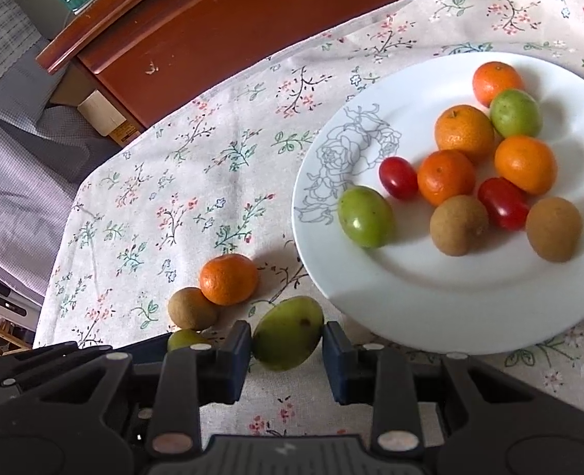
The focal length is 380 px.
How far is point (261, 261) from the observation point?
0.783ft

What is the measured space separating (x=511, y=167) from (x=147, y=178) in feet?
1.09

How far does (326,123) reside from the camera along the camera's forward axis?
0.28m

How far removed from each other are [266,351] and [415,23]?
0.30 metres

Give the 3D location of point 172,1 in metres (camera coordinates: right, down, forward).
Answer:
(-0.108, -0.216, 0.292)

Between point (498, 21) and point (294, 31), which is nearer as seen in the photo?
point (498, 21)

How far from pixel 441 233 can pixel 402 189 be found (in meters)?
0.04

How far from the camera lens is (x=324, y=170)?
0.23m

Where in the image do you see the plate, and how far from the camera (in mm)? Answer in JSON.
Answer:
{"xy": [445, 322], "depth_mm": 153}

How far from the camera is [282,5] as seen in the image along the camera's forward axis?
30.8 centimetres

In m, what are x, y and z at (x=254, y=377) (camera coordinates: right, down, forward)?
(-0.020, 0.075, 0.195)

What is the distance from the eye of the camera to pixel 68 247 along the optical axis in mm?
386

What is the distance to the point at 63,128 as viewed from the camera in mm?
509

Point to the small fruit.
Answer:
(187, 340)

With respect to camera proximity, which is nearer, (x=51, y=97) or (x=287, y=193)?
(x=287, y=193)

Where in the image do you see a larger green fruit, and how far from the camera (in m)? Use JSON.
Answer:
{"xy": [288, 333], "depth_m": 0.138}

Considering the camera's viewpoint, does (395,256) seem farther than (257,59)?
No

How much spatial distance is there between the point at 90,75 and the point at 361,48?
28.5 centimetres

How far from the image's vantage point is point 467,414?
62 mm

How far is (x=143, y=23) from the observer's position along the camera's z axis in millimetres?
307
